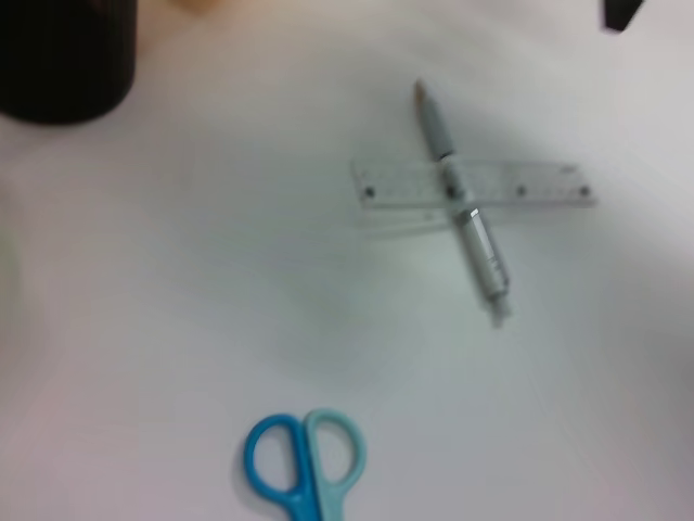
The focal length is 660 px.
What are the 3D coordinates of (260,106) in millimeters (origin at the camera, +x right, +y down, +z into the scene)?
(-42, -84, 356)

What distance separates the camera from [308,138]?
0.356 metres

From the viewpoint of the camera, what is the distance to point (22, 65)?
28.1 cm

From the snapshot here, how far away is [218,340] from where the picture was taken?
0.957 feet

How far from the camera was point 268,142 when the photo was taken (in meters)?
0.347

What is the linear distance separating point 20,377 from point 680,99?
1.469 feet

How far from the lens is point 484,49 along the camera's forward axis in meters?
0.429

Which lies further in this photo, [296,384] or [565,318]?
[565,318]

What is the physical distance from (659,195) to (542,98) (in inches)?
3.75

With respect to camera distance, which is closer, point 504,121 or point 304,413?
point 304,413

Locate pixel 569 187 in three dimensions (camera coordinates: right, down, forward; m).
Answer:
(0.138, -0.045, 0.397)

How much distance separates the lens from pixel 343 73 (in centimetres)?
38.4

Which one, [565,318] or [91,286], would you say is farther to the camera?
[565,318]

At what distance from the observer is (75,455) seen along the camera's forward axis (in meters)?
0.256

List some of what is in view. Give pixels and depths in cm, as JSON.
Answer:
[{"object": "pen holder", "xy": [65, 55], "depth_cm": 28.2}]

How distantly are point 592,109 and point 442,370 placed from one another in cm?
22.4

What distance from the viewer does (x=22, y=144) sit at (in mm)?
305

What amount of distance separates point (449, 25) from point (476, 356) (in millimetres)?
225
